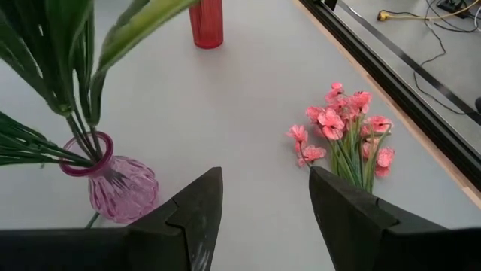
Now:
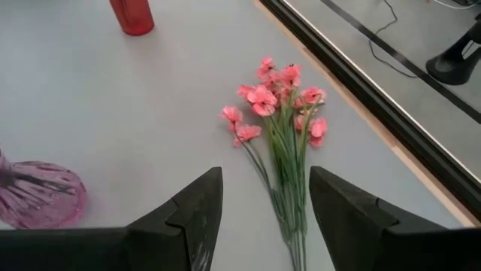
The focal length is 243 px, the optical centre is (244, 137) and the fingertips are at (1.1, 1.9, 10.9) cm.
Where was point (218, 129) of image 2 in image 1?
[281, 148]
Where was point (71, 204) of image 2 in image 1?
[147, 199]
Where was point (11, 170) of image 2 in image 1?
[112, 163]
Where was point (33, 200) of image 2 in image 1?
[120, 192]
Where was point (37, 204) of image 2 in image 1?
[123, 196]
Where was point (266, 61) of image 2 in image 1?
[336, 86]
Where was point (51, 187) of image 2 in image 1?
[136, 181]
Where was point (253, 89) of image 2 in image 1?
[323, 112]
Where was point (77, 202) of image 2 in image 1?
[152, 198]
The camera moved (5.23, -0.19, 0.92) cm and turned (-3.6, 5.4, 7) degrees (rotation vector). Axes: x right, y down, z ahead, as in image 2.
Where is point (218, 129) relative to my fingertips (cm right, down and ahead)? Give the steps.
Match in image 1: (281, 148)
Lens distortion: small
Corrected for the turn = (281, 148) rotated by (3.6, -5.4, -7) degrees = (258, 130)
Shift in x = 258 - 218 = 40 px
Pixels from centre = 258 - 244 = 14 px
Depth = (focal length · move right - pixels from centre · move ahead) / shift = (243 · 5.23 - 14 · 0.92) / 40 = (1270.89 - 12.88) / 40 = 1258.01 / 40 = 31.5 cm
Right of the camera = (x - centre x) · depth / focal length = (218 - 244) · 31.5 / 243 = -3.4 cm
Down from the camera = (y - centre y) · depth / focal length = (129 - 137) · 31.5 / 243 = -1.0 cm
Offset = (right, down, depth) - fingertips = (-3.4, -1.0, 31.5) - (1.1, 1.9, 10.9) = (-4.5, -2.9, 20.6) cm
Between the fingers? no
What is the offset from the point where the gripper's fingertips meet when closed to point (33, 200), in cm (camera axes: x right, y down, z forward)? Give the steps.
Match in image 1: (120, 192)
Lens distortion: small
Corrected for the turn = (120, 192) rotated by (3.6, -5.4, -7) degrees = (99, 195)
Shift in x = 99 - 33 = 66 px
Pixels from centre = 99 - 244 = -145 px
Depth = (focal length · move right - pixels from centre · move ahead) / shift = (243 · 5.23 - (-145) · 0.92) / 66 = (1270.89 - (-133.4)) / 66 = 1404.29 / 66 = 21.3 cm
Right of the camera ≈ -18.8 cm
Down from the camera ≈ 5.6 cm
Offset = (right, down, depth) - fingertips = (-18.8, 5.6, 21.3) - (1.1, 1.9, 10.9) = (-19.9, 3.7, 10.4) cm
Between the fingers? no
